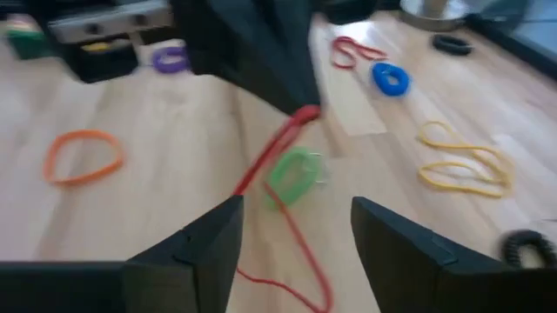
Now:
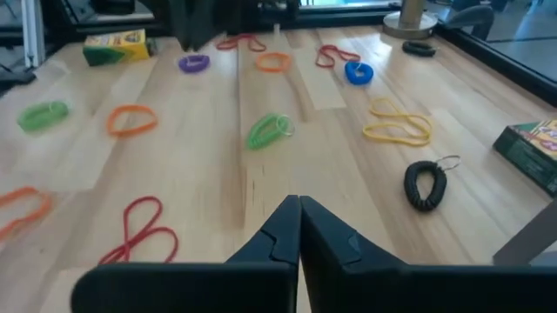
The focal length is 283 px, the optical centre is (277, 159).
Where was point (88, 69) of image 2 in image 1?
[18, 64]
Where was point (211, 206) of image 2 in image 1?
out of view
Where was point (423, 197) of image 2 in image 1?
hidden
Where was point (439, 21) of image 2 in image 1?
[467, 9]
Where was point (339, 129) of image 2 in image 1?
[387, 170]
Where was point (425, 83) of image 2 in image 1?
[471, 93]
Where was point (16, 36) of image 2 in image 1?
out of view
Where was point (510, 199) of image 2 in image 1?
out of view
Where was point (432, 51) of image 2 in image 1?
[469, 49]
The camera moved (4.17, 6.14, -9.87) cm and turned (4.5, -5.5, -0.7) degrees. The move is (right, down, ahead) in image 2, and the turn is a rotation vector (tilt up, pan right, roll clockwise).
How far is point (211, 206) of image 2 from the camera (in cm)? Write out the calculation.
Match in image 1: out of view, so can't triangulate
Depth by eye ≈ 24.0 cm
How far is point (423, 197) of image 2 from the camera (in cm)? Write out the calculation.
Match in image 1: hidden, so can't triangulate
Depth by eye ≈ 24.1 cm
